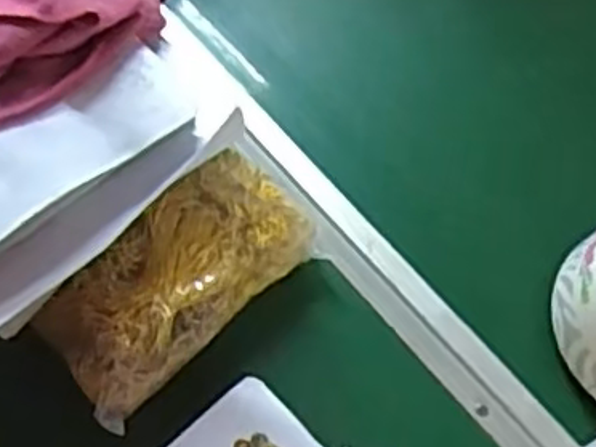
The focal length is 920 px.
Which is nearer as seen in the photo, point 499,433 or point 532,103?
point 499,433

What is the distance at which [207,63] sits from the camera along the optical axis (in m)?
0.676

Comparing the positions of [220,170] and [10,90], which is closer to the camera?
[10,90]

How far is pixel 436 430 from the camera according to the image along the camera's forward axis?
24.45 inches

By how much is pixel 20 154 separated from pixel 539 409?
37.4 centimetres

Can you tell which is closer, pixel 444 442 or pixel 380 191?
pixel 444 442

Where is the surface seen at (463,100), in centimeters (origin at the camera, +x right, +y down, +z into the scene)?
(12.4, -9.5, 75.5)

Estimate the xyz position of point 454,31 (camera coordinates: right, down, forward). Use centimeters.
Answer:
(11.8, -15.0, 76.5)

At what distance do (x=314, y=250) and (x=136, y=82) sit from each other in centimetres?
17.7

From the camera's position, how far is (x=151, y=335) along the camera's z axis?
547mm

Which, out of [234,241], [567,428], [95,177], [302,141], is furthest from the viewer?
[302,141]

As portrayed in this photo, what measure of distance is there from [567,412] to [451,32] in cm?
30.3

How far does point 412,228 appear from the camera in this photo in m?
0.717

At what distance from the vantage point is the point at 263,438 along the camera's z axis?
594 millimetres

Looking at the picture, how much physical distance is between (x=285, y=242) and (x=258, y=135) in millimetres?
92

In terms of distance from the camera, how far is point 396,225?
71.5 cm

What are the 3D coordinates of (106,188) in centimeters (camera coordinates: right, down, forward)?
(-11.3, -2.1, 53.3)

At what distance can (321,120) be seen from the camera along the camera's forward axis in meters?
0.723

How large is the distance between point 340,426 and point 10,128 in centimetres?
28.8

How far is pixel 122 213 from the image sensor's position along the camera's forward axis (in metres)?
0.534

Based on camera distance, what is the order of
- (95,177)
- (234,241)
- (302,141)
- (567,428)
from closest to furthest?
(95,177) < (234,241) < (567,428) < (302,141)

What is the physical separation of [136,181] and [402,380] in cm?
22.7

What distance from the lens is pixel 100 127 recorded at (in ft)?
1.700
